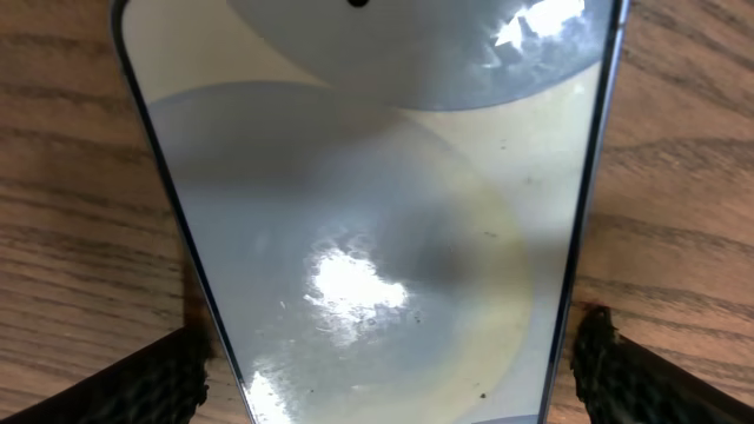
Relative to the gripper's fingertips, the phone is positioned 0.000 m right, 0.055 m up and 0.000 m back.
